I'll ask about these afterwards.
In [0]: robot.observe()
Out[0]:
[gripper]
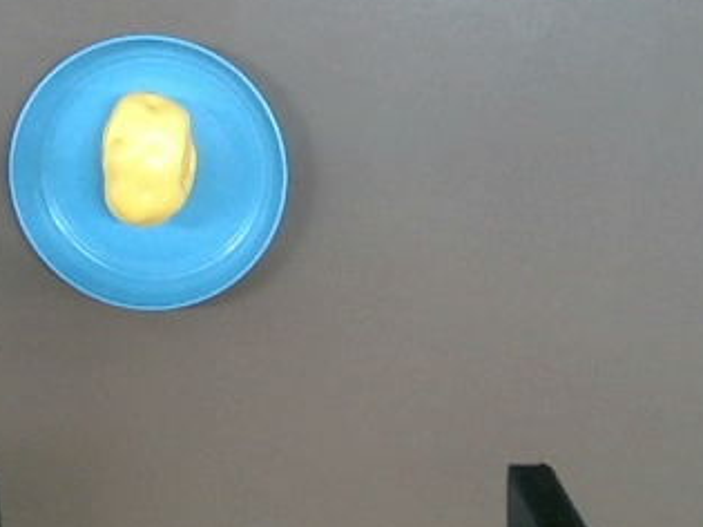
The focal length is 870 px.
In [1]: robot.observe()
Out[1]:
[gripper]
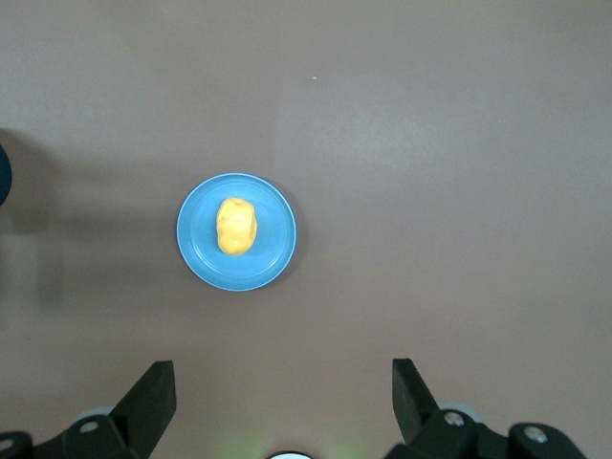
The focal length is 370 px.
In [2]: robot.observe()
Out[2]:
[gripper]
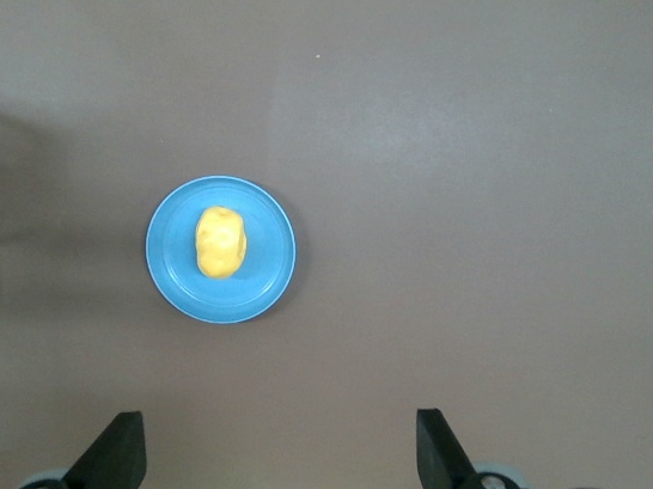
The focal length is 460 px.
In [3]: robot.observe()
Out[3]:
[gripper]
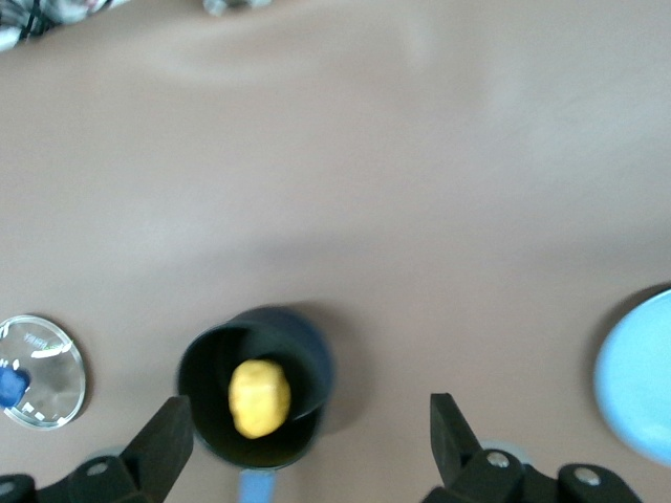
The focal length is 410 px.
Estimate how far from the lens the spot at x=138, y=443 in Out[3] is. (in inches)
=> 4.5
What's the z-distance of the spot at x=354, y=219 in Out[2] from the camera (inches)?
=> 24.8
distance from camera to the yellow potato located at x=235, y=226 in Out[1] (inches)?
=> 22.8
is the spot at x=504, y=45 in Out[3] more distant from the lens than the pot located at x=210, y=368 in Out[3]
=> No.
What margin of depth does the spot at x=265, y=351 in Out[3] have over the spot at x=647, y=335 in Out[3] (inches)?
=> 3.9
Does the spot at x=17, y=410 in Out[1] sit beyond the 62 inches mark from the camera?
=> No.
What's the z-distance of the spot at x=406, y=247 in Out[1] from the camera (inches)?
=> 25.2
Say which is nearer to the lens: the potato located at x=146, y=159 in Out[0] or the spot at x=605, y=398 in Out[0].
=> potato located at x=146, y=159 in Out[0]
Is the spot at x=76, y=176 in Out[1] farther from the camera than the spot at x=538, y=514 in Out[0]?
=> Yes.
